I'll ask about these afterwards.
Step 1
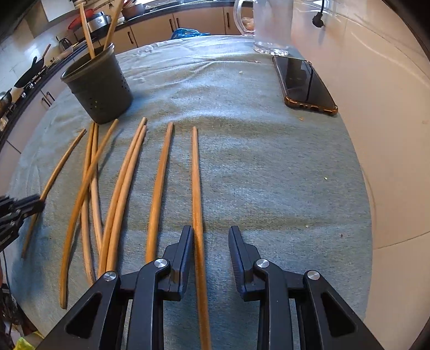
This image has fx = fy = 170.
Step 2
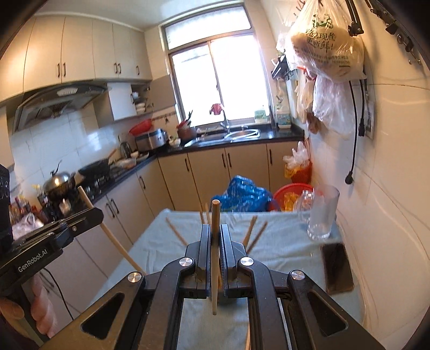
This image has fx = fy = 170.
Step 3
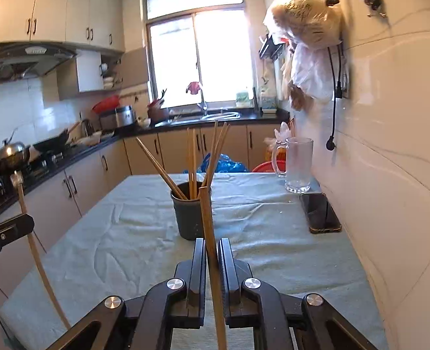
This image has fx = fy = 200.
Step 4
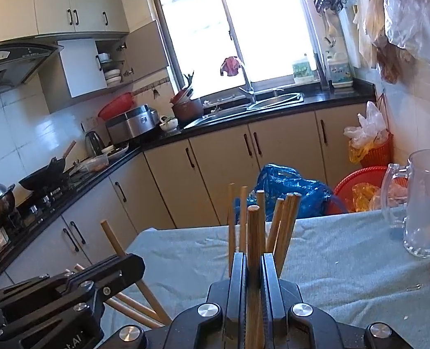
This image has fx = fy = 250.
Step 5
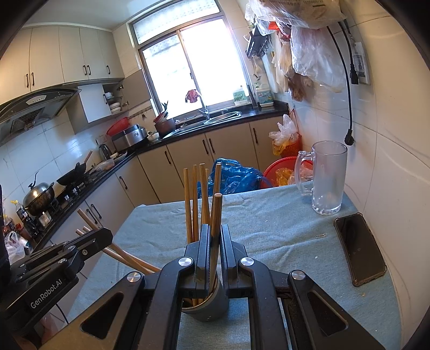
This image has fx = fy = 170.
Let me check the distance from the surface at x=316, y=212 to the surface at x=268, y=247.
14.7 cm
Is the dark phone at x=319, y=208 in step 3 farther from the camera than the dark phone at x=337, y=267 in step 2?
yes
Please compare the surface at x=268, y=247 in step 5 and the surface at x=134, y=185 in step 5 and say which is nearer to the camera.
the surface at x=268, y=247 in step 5
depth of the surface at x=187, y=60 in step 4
192.7 cm
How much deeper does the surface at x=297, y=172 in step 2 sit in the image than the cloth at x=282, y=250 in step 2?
66.7 cm
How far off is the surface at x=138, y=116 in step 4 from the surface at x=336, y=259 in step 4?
152.8 cm
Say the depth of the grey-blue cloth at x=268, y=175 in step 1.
14.2 cm
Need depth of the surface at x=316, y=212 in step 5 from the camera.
32.6 cm
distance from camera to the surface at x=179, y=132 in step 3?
160.2 cm
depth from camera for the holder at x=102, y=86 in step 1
15.6 cm
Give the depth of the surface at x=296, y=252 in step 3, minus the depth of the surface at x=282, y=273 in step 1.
27.2 cm
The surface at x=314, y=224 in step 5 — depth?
30.0 cm
